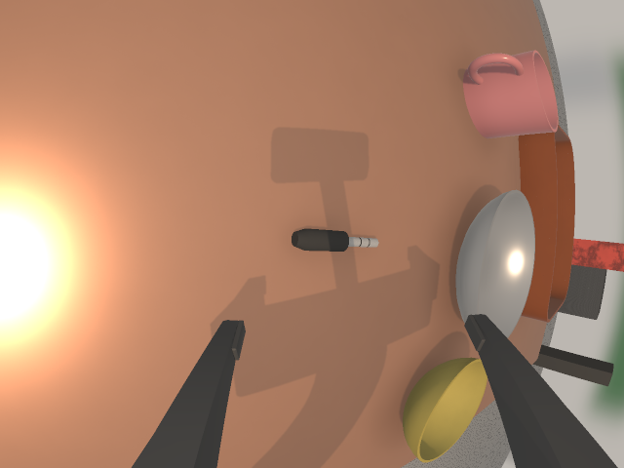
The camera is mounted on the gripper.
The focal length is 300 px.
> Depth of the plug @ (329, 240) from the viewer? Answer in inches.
About 7 inches
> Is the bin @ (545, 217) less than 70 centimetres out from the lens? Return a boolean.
True
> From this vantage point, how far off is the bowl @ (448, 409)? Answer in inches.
About 11 inches
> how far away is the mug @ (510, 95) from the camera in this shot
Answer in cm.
About 23 centimetres
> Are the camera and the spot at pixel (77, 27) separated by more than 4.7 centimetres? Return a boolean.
True
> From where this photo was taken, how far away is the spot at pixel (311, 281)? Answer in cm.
About 19 centimetres
